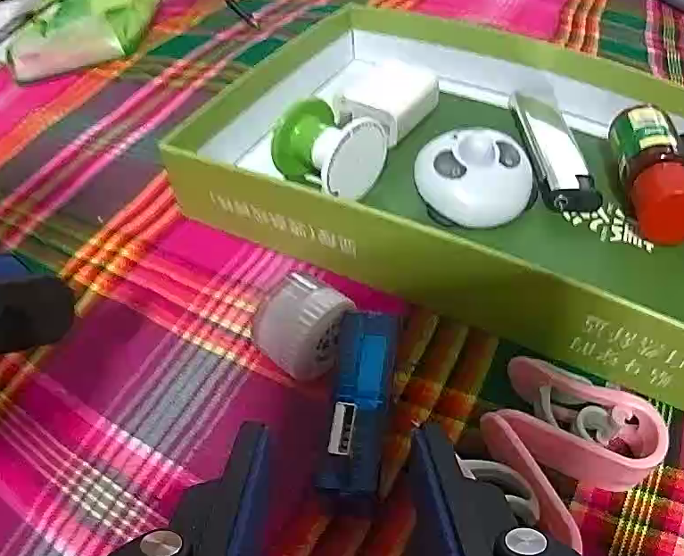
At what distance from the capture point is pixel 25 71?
31.3 cm

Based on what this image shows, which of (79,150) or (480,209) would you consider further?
(79,150)

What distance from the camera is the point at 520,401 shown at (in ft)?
0.493

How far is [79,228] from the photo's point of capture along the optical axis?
214 millimetres

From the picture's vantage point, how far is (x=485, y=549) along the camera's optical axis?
0.076 metres

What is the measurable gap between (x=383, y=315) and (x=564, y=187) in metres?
0.099

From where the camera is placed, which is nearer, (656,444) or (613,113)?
(656,444)

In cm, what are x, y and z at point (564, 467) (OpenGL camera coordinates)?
(5.9, -4.9, -13.0)

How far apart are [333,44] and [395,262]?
15.4cm

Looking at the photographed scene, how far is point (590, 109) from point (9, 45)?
362 mm

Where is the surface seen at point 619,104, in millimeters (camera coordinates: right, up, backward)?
(131, 83, -227)

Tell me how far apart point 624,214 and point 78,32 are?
331 mm

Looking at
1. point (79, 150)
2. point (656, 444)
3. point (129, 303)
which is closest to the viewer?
point (656, 444)

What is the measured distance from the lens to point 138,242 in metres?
0.204

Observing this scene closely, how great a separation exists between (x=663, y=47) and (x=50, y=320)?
40.4cm

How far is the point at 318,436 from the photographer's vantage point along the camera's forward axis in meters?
0.147

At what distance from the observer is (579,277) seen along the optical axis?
179 millimetres

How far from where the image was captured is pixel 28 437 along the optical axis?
0.149 metres

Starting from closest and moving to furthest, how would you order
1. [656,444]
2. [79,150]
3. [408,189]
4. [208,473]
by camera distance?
[656,444], [208,473], [408,189], [79,150]

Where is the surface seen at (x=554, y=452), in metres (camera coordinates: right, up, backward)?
(0.055, -0.045, -0.130)

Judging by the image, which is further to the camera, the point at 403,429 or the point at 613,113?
the point at 613,113

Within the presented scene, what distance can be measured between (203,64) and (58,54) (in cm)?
10.7

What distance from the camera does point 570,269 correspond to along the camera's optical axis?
0.181m
